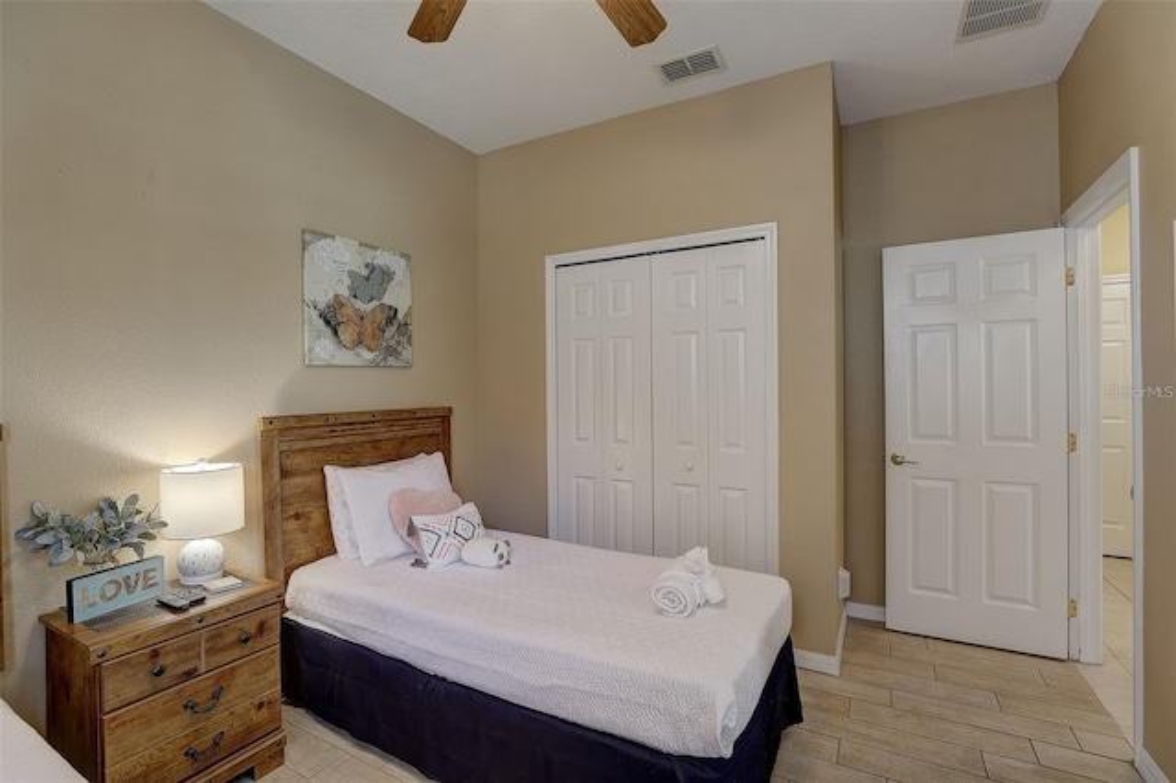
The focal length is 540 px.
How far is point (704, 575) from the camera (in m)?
2.02
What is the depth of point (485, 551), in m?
2.46
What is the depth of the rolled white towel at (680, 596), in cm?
189.6
